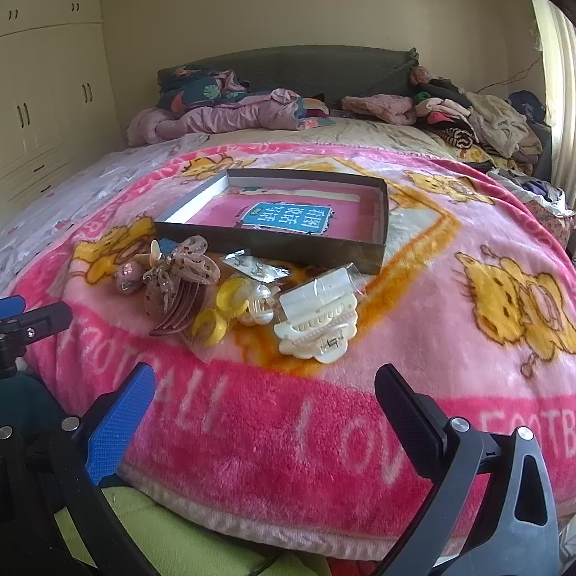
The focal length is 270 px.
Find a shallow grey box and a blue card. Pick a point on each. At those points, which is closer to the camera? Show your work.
Shallow grey box: pixel (300, 248), depth: about 29.2 cm
Blue card: pixel (305, 219), depth: about 37.8 cm
Depths: 29.2 < 37.8
Answer: shallow grey box
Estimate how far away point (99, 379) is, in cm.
22.2
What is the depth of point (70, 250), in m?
0.418
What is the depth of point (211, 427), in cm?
18.8
